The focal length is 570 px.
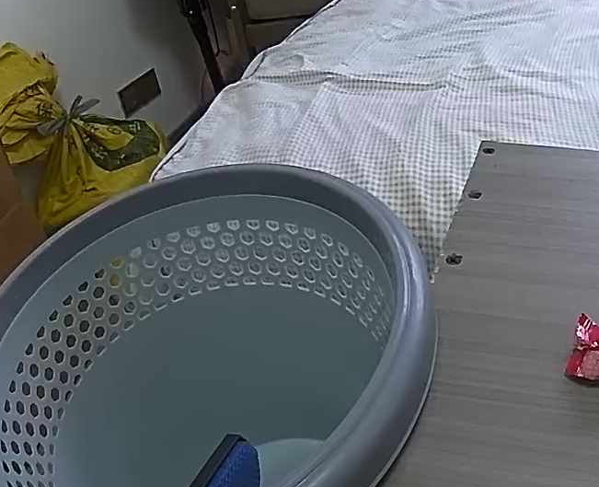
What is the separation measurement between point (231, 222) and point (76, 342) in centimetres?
13.5

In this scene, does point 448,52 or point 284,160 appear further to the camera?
point 448,52

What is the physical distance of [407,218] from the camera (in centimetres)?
48.2

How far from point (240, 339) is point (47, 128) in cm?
102.8

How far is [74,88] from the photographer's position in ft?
4.740

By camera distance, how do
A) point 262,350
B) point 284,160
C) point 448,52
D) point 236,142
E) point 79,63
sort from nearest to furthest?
point 262,350
point 284,160
point 236,142
point 448,52
point 79,63

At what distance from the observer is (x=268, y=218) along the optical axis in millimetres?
368

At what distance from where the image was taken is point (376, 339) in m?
0.336

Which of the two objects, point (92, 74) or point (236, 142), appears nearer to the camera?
point (236, 142)

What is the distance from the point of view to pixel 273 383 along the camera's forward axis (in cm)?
44.6

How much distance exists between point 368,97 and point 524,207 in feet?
1.241

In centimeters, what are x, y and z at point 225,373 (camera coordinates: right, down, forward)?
(-6.0, 9.9, 43.7)

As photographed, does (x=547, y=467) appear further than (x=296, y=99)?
No

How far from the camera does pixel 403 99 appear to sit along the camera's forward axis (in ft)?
2.041

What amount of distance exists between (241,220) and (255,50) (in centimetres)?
120.9

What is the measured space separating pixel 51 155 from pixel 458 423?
4.255 feet

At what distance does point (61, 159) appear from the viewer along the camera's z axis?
4.220 ft

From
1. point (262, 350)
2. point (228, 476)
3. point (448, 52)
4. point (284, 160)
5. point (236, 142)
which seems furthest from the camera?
point (448, 52)

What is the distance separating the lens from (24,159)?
1.203 meters

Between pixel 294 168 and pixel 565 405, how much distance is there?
20.9cm

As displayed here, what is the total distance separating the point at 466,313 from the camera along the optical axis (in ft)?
0.834

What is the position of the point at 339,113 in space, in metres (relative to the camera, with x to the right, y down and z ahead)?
(0.040, -0.146, 0.628)

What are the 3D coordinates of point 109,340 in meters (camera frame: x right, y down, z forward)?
(-0.139, 0.064, 0.387)
